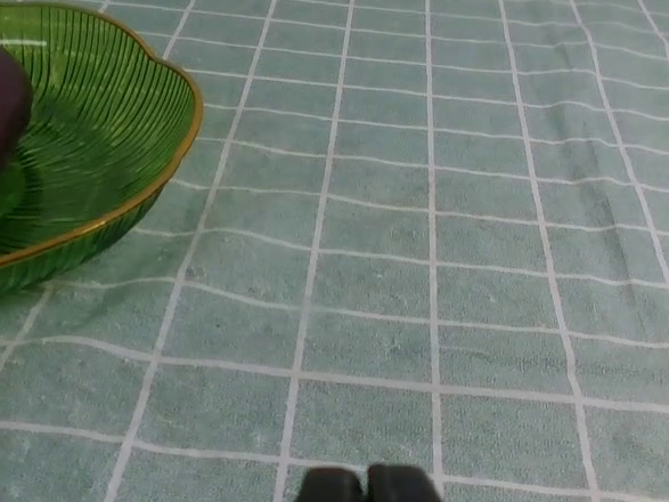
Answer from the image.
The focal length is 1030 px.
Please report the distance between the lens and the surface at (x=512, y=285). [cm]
40.8
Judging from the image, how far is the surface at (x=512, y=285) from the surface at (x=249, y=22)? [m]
0.280
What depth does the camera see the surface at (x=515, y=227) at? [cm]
44.4
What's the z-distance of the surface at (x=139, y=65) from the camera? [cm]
46.7
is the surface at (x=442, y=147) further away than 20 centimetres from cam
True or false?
True.
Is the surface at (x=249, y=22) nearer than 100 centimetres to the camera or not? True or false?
True.
